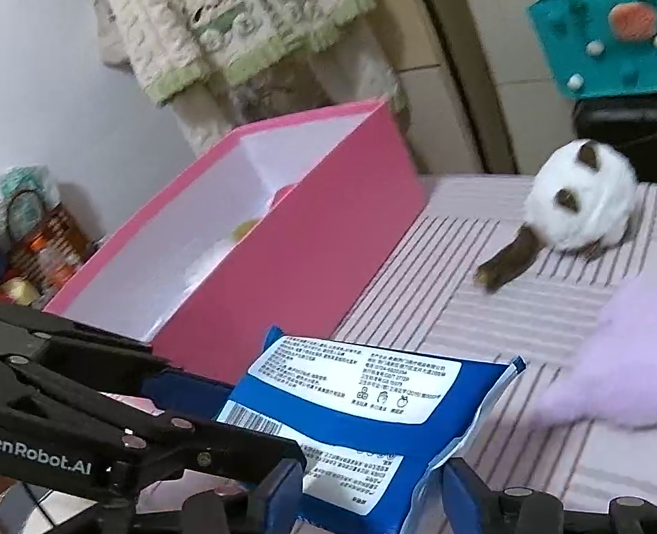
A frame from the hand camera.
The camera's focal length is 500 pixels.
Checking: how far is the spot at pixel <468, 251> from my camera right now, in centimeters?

~38.5 centimeters

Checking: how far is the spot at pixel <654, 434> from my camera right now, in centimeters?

~20.7 centimeters

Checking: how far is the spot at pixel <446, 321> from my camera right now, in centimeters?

~33.5 centimeters

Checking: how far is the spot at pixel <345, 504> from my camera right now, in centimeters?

~13.9 centimeters

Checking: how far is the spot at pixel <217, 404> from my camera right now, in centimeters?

~21.5 centimeters

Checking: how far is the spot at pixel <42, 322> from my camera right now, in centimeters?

~20.5 centimeters

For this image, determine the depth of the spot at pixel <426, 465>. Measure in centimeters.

~14.0 centimeters

